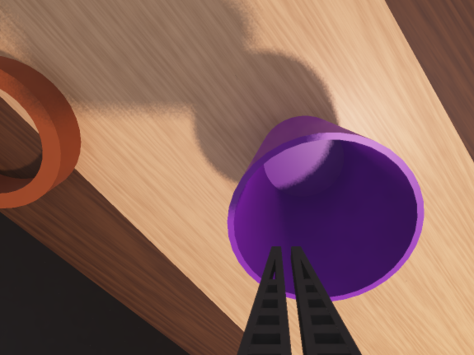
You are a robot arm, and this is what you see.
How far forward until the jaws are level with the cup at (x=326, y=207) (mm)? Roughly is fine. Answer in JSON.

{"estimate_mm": 91}

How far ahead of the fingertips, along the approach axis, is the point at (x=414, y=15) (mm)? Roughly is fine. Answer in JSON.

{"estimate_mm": 118}

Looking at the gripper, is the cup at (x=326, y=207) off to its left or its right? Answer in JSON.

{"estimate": "right"}

